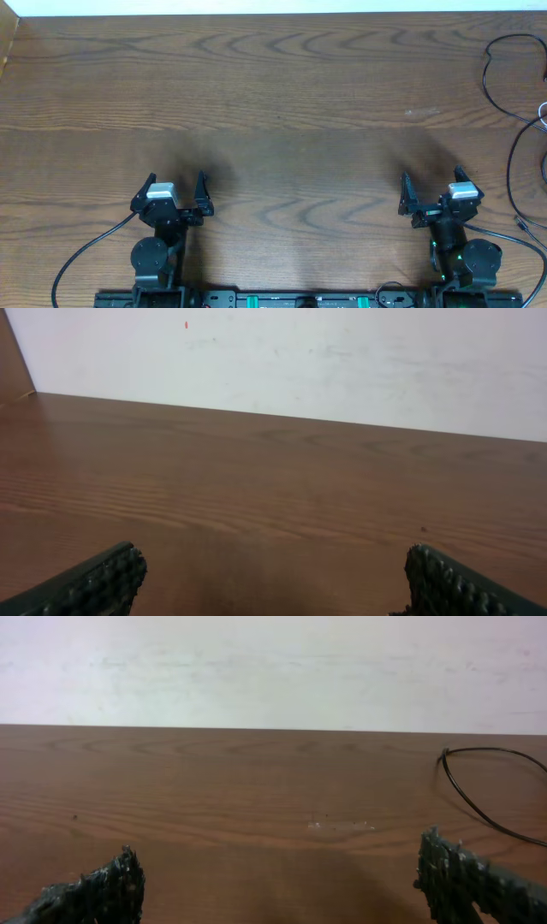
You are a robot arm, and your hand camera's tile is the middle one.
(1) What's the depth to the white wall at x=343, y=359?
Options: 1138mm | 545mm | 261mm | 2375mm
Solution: 545mm
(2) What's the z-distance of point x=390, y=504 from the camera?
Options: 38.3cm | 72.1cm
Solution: 38.3cm
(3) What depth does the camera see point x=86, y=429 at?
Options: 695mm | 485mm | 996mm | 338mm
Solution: 485mm
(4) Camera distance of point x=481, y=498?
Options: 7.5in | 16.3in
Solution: 16.3in
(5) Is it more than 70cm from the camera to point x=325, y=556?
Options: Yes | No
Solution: No
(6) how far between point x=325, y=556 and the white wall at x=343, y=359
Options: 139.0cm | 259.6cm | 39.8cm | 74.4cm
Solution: 39.8cm
